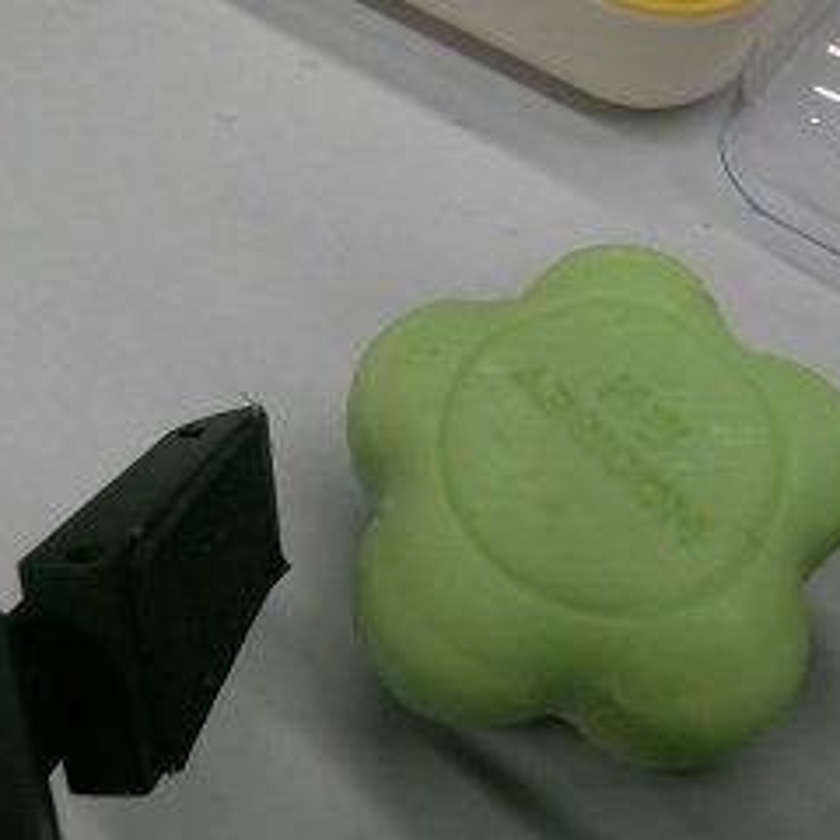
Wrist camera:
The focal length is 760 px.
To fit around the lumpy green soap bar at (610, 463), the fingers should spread 5.7 cm.
